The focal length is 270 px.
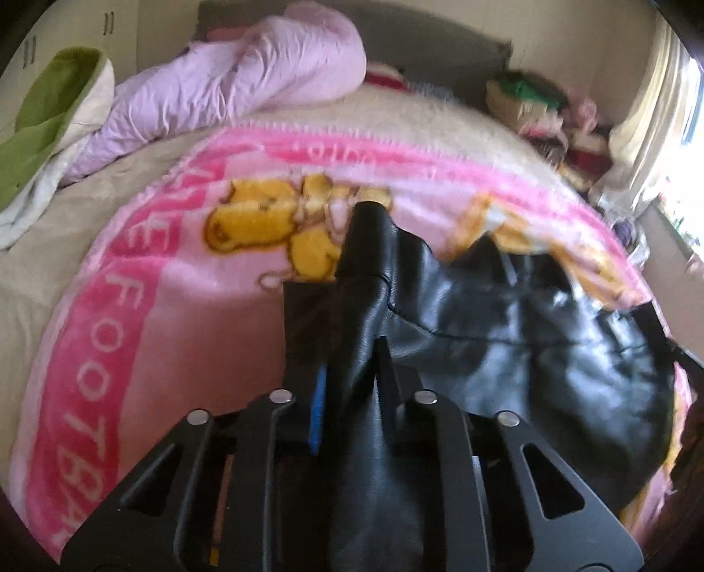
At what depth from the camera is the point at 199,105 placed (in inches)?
16.46

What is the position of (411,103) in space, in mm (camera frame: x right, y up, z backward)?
(257, 763, -973)

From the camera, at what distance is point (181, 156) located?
15.07 inches

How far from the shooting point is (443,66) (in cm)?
127.6

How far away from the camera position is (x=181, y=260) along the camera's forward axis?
21.0 cm

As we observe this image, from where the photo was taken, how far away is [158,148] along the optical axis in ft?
1.337

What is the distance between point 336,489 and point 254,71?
2.322 feet

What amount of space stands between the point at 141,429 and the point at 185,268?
13.9cm

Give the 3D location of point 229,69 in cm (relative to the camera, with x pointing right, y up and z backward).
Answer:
(-29.4, 50.9, -45.6)

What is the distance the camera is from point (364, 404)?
3.96 inches

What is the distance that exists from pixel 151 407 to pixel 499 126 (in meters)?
1.647

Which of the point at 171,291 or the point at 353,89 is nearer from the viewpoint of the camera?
the point at 171,291

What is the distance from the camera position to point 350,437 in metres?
0.091

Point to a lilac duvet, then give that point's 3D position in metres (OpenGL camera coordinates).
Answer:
(229, 93), at (-0.269, 0.413, -0.449)

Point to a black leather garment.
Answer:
[506,335]

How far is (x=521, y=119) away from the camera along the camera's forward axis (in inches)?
43.60

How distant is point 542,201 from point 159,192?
2.365 ft

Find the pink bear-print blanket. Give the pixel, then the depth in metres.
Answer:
(176, 317), 0.172 metres

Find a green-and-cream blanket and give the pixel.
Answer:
(49, 119)

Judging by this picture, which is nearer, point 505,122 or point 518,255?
point 518,255

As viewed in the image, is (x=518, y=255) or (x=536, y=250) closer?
(x=518, y=255)
